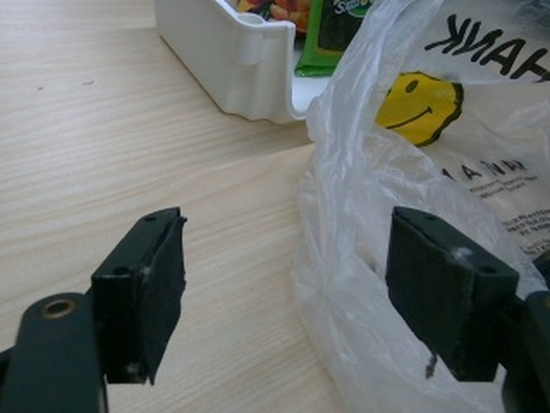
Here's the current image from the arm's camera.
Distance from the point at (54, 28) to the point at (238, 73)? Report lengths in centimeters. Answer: 20.1 centimeters
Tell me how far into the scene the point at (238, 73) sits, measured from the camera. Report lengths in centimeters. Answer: 25.3 centimeters
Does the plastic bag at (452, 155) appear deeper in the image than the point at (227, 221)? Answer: Yep
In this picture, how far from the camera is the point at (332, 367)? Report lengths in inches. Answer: 6.6 inches
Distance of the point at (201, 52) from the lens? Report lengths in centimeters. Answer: 27.9 centimeters
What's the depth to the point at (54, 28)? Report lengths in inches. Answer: 12.8 inches
